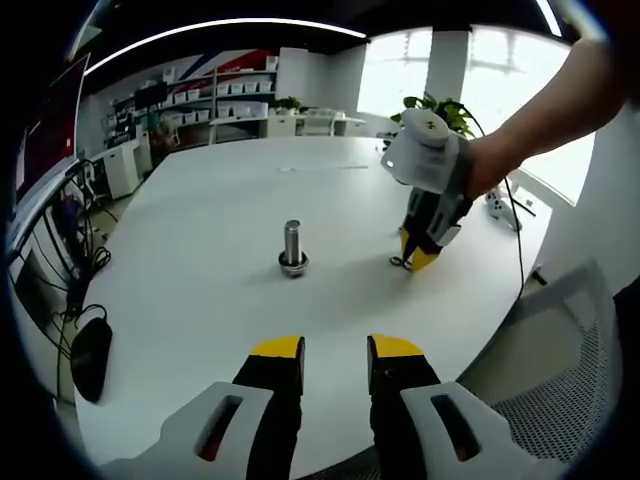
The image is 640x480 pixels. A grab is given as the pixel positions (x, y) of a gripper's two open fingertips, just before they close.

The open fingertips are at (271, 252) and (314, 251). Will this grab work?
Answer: Yes

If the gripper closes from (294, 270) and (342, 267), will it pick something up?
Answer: No

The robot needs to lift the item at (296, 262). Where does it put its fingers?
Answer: [[273, 246], [311, 245]]

